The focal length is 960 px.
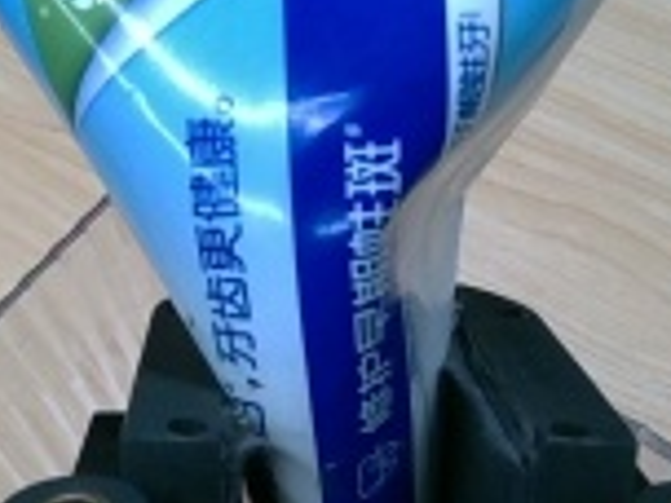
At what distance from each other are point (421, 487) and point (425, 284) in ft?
0.06

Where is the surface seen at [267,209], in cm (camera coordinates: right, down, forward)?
(-0.5, -0.3, 7.4)

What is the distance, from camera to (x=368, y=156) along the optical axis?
7.3 cm

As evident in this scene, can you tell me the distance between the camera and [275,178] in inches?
2.88

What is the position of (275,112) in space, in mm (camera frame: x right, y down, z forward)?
(-5, -10, 72)

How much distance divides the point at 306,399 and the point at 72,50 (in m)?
0.03

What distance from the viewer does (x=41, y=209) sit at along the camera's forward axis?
297 mm

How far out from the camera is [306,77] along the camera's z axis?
71 millimetres

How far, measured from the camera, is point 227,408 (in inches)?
3.18

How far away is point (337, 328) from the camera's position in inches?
3.06

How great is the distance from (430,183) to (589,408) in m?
0.02

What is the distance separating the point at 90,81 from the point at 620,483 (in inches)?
2.04

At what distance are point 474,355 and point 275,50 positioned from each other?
36 mm

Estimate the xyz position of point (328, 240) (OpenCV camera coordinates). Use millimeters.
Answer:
(-1, -1, 75)

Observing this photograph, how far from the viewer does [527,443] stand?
0.08m

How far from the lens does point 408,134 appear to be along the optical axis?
7.3 cm

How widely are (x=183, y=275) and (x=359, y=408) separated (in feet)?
0.06

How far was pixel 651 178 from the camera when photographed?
0.967ft
